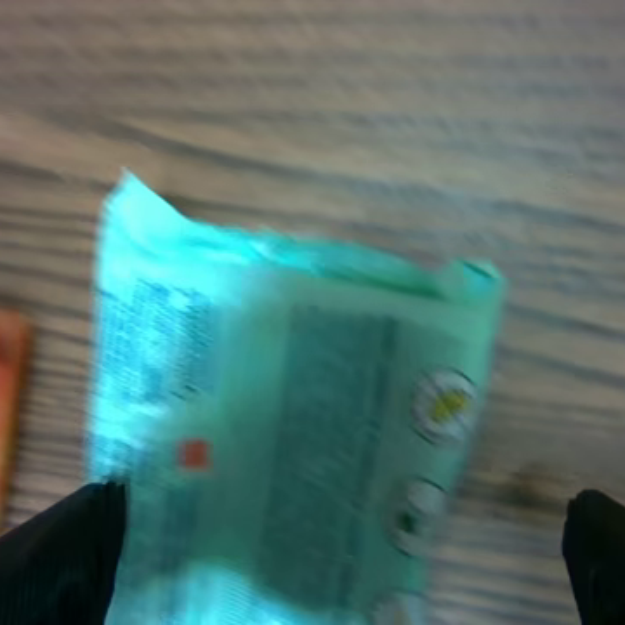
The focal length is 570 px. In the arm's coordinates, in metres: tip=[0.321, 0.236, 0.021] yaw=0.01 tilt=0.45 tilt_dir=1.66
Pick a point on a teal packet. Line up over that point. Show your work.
Teal packet: at (292, 433)
Where the gripper would land: (347, 506)
Offset right in the picture ≈ -0.010 m
Offset up in the picture ≈ 0.013 m
Picture right, in the arm's axes = (cos(yaw), sin(yaw)) = (cos(0.01), sin(0.01)) = (1.000, 0.010)
Picture up, in the arm's axes = (-sin(yaw), cos(yaw)) = (-0.010, 1.000)
Move = offset right × picture right + offset up × picture up = -0.010 × (1.000, 0.010) + 0.013 × (-0.010, 1.000) = (-0.010, 0.013) m
Target = tip + move = (0.321, 0.236) + (-0.010, 0.013) = (0.311, 0.249) m
Distance to move = √((-0.010)² + 0.013²) = 0.016 m
Lined up already (within 0.02 m)? 0.016 < 0.02, so yes
